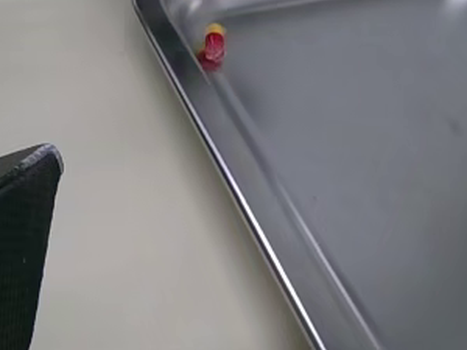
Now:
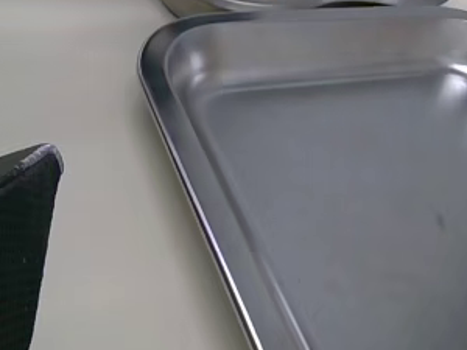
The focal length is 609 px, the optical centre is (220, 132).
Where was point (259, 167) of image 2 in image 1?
[265, 90]
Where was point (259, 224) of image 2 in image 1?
[271, 148]
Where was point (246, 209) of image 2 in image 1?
[257, 133]
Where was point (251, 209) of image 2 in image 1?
[261, 133]
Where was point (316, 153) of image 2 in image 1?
[323, 70]
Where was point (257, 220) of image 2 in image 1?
[269, 143]
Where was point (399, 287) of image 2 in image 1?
[418, 197]
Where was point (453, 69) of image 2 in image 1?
out of view
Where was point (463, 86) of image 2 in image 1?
out of view
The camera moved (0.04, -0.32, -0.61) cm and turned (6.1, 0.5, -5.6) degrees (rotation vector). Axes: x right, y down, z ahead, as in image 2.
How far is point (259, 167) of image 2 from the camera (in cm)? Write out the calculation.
Same point in image 1: (265, 90)
Lens distortion: small
With the camera's turn undone = (265, 90) rotated by (-6.1, -0.5, 5.6) degrees = (260, 159)
Parallax in y = 159 - 167 = -8 px, too small to triangulate
Depth by eye ≈ 23.4 cm
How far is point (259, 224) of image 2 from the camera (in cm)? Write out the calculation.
Same point in image 1: (271, 148)
Lens distortion: small
With the camera's turn undone = (271, 148) rotated by (-6.1, -0.5, 5.6) degrees = (261, 218)
Parallax in y = 218 - 224 = -6 px, too small to triangulate
Depth by eye ≈ 21.1 cm
